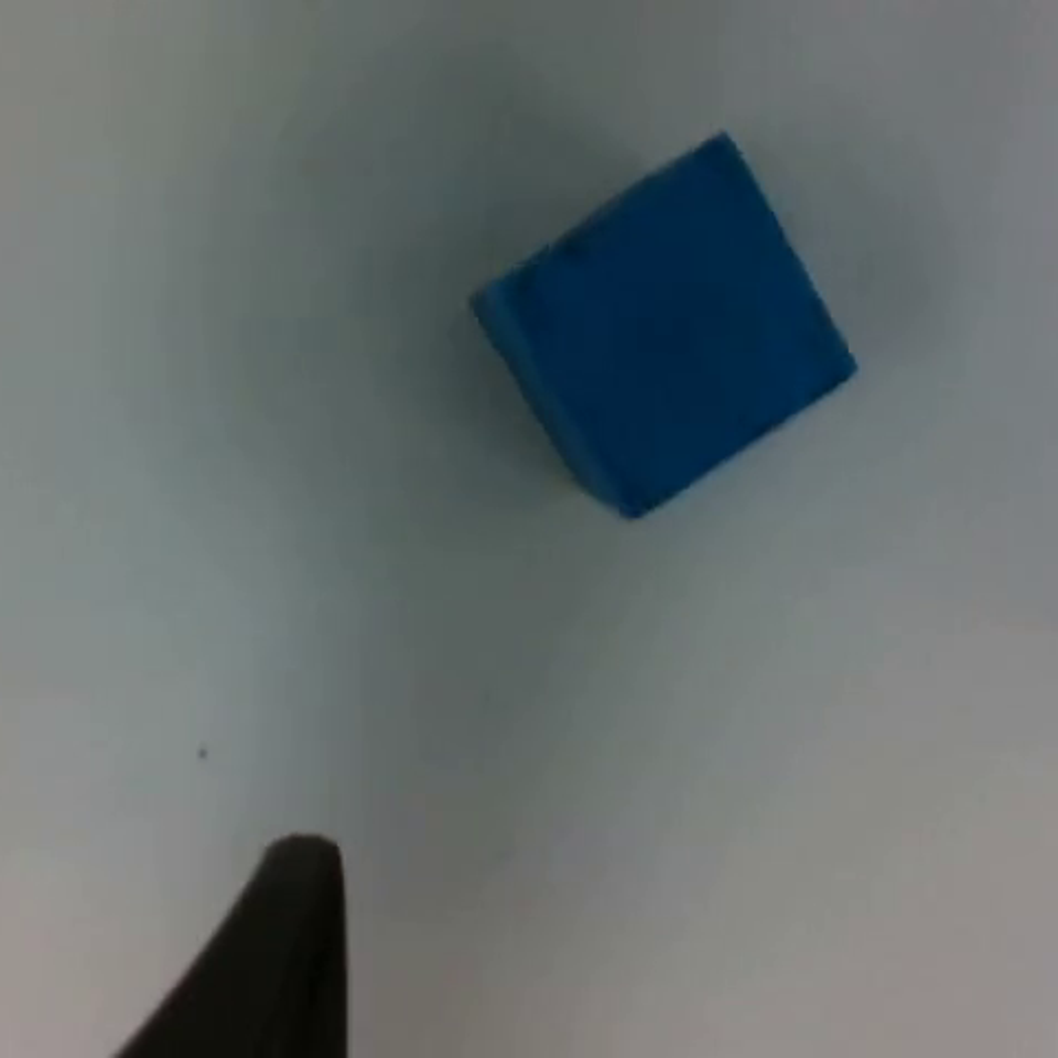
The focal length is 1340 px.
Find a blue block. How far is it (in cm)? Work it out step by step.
Pixel: (668, 322)
Edge pixels: (592, 217), (745, 446)
Size in pixels = sqrt((745 - 592)^2 + (446 - 217)^2) = 275 px
Real size ≈ 4.9 cm
Depth = focal length * real size / size in pixels = 1340 * 4.9 / 275 = 23.9 cm
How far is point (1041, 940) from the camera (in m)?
0.31
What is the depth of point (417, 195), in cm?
27.9
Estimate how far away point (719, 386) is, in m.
0.24
